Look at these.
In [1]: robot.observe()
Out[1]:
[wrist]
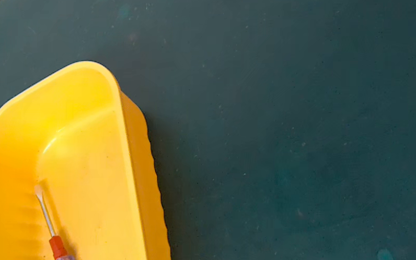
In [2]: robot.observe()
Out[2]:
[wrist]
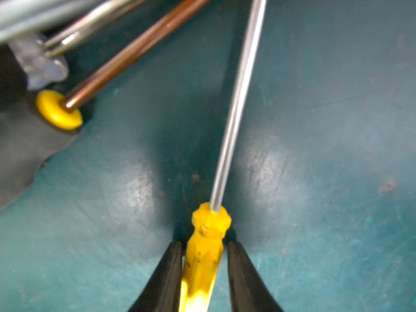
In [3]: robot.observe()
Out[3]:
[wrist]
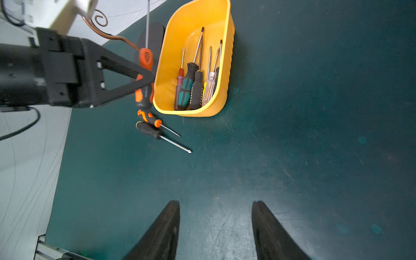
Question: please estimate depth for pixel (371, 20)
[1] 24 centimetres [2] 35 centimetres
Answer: 1

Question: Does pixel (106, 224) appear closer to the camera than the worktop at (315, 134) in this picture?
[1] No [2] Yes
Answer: 1

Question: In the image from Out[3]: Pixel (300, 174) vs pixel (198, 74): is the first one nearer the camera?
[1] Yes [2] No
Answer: 1

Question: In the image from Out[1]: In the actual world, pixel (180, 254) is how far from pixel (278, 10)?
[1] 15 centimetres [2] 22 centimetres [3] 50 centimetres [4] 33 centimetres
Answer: 2

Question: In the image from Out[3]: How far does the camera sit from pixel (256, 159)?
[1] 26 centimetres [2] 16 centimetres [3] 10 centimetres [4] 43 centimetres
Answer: 1

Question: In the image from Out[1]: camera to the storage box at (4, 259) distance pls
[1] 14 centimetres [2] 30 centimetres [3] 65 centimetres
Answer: 2

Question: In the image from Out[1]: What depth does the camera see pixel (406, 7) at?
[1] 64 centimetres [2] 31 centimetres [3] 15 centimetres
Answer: 2

